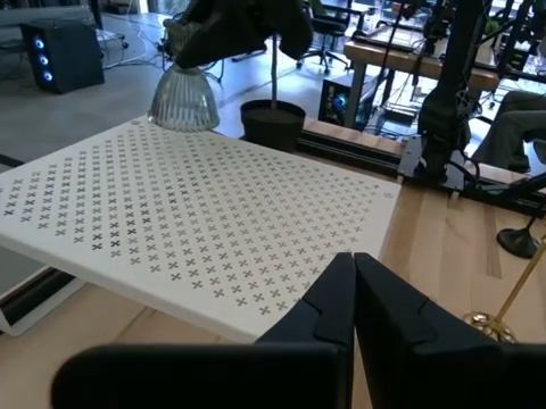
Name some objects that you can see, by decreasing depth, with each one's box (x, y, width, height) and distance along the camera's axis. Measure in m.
- black office chair: [296, 0, 57, 74]; 4.600 m
- black computer tower: [20, 20, 85, 73]; 3.057 m
- black computer tower: [317, 74, 61, 57]; 2.708 m
- wooden desk: [344, 30, 155, 98]; 2.010 m
- black plant pot: [241, 100, 65, 52]; 0.658 m

